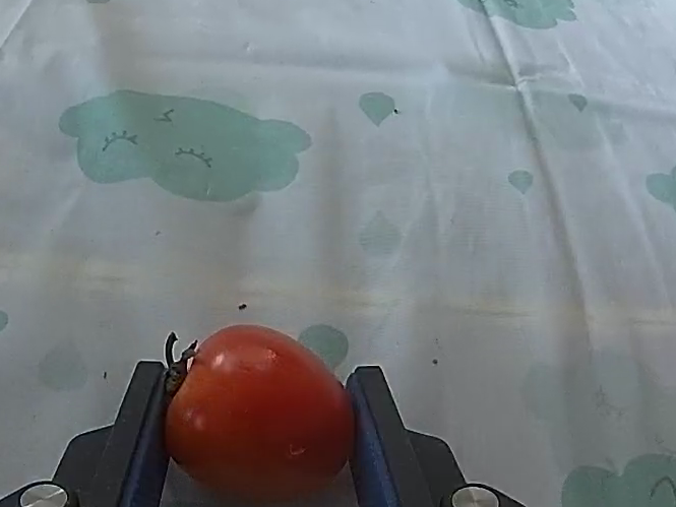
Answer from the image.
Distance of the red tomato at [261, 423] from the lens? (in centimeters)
roughly 9.9 cm
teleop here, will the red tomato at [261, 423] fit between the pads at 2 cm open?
no
